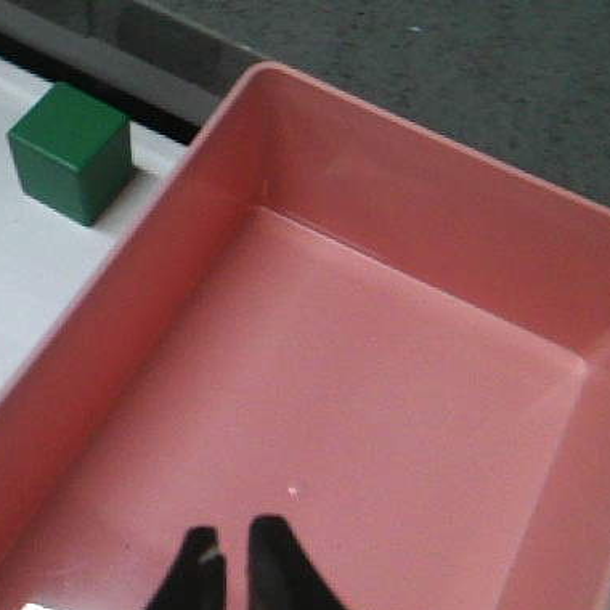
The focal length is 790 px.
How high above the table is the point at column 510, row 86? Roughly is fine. 9 cm
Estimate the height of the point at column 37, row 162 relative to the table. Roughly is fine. 4 cm
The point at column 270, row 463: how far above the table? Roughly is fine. 0 cm
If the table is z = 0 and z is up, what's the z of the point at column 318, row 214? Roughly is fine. 2 cm
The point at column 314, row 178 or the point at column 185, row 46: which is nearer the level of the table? the point at column 314, row 178
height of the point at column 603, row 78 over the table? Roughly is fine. 9 cm
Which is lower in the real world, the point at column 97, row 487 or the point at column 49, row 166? the point at column 97, row 487
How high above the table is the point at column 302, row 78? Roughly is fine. 10 cm
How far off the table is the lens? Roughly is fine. 38 cm
